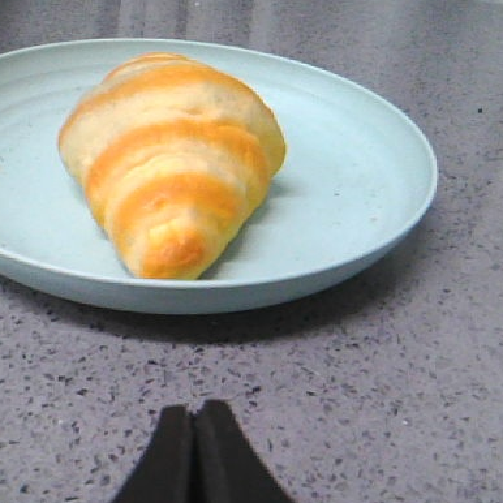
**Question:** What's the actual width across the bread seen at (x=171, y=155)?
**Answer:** 3.0 in

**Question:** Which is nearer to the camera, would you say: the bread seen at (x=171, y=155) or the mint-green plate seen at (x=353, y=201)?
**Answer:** the bread

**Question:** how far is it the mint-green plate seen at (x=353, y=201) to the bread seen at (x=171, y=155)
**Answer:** 3.4 in

